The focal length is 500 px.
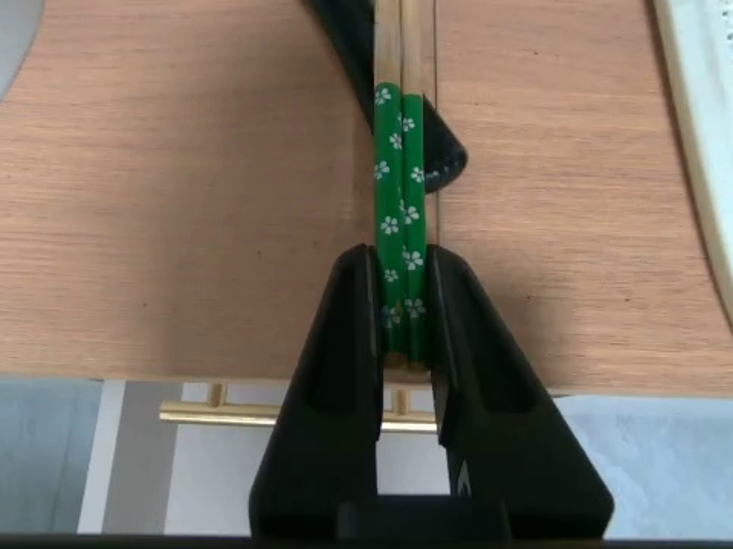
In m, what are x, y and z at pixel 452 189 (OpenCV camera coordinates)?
(0.026, -0.026, 0.152)

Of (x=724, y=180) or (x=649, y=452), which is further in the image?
(x=649, y=452)

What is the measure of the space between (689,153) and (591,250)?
0.043 m

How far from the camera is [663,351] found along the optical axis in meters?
0.140

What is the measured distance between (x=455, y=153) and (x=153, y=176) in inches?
3.62

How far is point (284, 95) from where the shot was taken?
6.30 inches

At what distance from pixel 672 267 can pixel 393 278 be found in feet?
0.280

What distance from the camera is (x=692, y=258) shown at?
147 mm

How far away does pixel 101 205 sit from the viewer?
151 millimetres

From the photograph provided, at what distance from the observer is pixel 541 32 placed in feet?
0.541

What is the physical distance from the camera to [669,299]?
14.4cm

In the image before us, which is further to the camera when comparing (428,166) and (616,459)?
(616,459)

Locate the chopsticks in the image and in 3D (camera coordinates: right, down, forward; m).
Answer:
(402, 182), at (0.010, -0.025, 0.135)

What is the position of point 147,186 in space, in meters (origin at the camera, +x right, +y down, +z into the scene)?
(-0.067, -0.027, 0.152)

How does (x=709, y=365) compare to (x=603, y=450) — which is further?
(x=603, y=450)

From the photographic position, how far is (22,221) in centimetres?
14.9

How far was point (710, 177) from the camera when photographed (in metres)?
0.145

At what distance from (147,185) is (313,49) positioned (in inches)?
2.73
